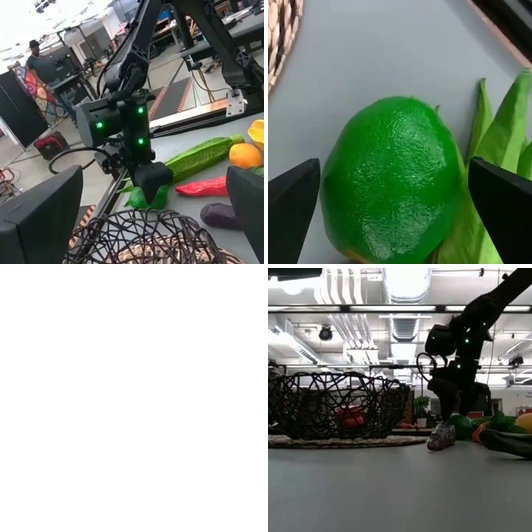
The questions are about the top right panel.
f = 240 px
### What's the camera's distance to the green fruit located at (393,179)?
~10.1 cm

